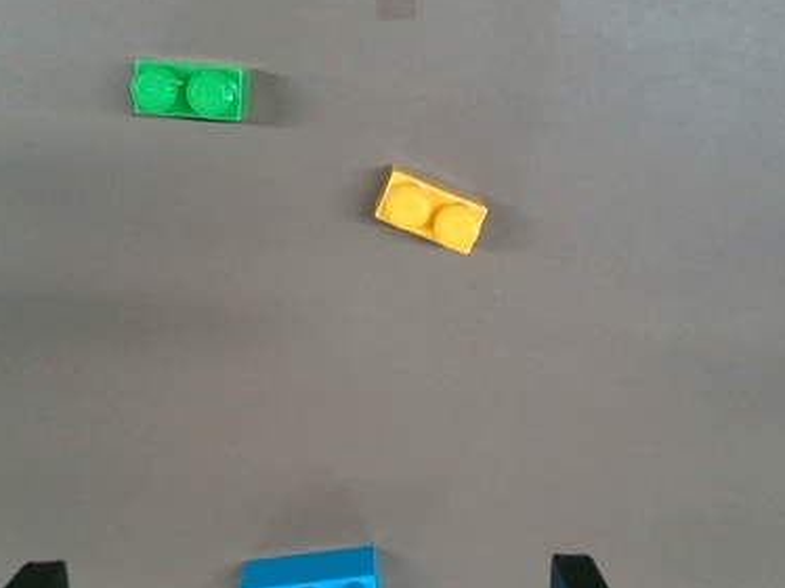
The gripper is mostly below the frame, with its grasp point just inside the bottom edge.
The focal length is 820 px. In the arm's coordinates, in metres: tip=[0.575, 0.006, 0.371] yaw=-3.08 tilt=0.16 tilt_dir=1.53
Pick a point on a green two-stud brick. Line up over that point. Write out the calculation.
Green two-stud brick: at (187, 89)
Spot straight below the gripper: (357, 220)
Gap right in the image ≈ -0.093 m
Gap up in the image ≈ 0.088 m
Image right, in the arm's axes = (cos(yaw), sin(yaw)) = (cos(-3.08), sin(-3.08)) = (-0.998, -0.062)
Image up, in the arm's axes = (-sin(yaw), cos(yaw)) = (0.062, -0.998)
Move = gap right * image right + gap up * image up = -0.093 * (-0.998, -0.062) + 0.088 * (0.062, -0.998) = (0.098, -0.082) m
Goal = tip + move = (0.575, 0.006) + (0.098, -0.082) = (0.673, -0.076) m
Length of the move = sqrt(0.098^2 + (-0.082)^2) = 0.128 m
Already lined up (within 0.02 m)? 0.128 >= 0.02, so no
